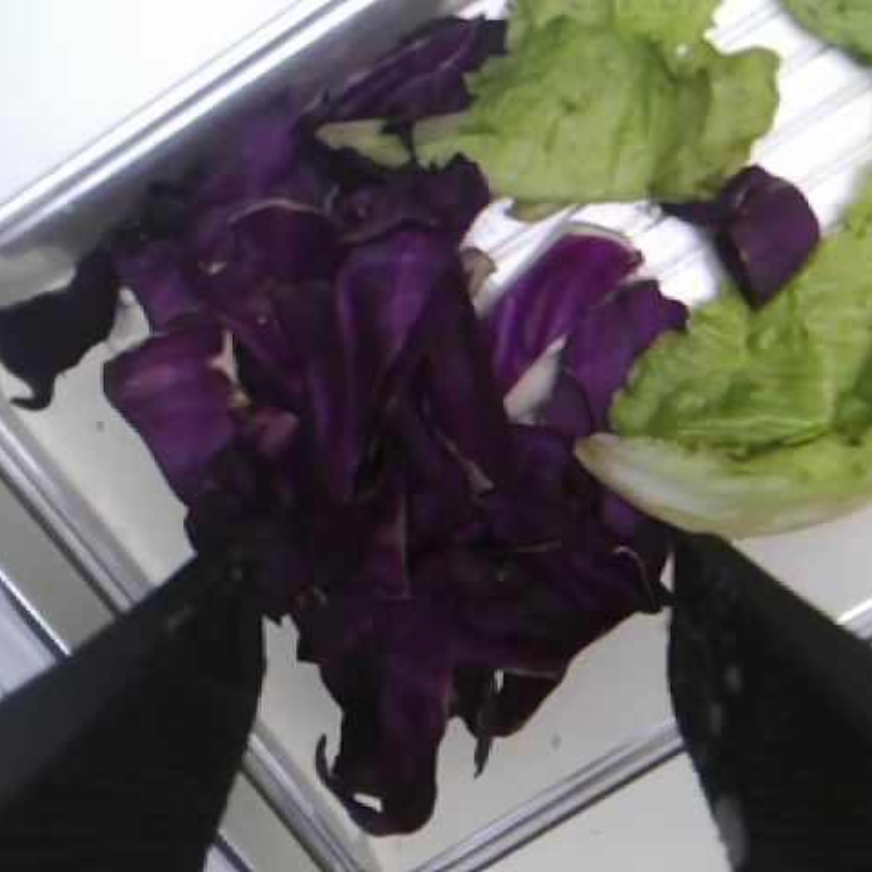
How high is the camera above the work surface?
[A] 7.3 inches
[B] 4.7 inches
[A]
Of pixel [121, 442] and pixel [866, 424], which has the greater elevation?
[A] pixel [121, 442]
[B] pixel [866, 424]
[B]
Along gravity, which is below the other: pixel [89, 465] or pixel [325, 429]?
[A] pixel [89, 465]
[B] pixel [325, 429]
[A]
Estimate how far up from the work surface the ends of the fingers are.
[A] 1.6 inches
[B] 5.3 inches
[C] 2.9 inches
[C]
